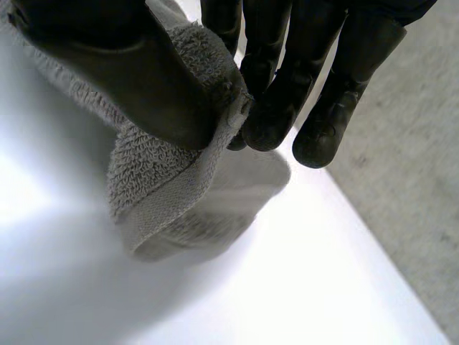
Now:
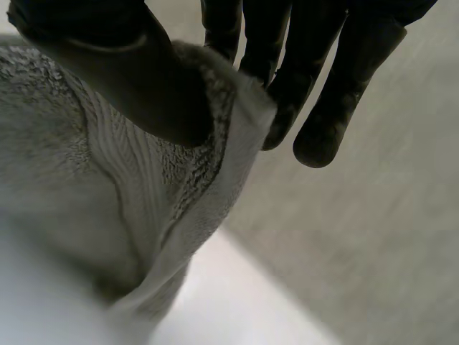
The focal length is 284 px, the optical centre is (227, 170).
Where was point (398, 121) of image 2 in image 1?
out of view
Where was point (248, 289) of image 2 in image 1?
[343, 219]
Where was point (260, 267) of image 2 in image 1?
[356, 204]
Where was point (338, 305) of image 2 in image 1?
[447, 266]
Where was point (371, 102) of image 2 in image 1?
out of view
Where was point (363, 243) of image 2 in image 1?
out of view
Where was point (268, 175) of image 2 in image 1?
[400, 99]
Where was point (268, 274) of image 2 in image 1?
[364, 212]
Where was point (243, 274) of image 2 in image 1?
[338, 204]
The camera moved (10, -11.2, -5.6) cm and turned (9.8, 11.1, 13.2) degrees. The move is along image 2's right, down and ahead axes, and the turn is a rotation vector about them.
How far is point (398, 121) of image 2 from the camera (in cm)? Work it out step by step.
Same point in image 1: out of view, so can't triangulate
Depth by eye: about 56.6 cm
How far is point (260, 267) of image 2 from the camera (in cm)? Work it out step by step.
Same point in image 1: (356, 204)
Lens distortion: small
Without the rotation = (356, 204) rotated by (-9.8, -11.1, -13.2) degrees = (307, 227)
Shift in x = 307 - 260 = 47 px
Pixels from centre = 307 - 227 = 80 px
Depth = (focal length * move right - pixels from centre * move ahead) / shift = (284 * 10 - 80 * (-5.6)) / 47 = (2840 - (-448)) / 47 = 3288 / 47 = 70.0 cm
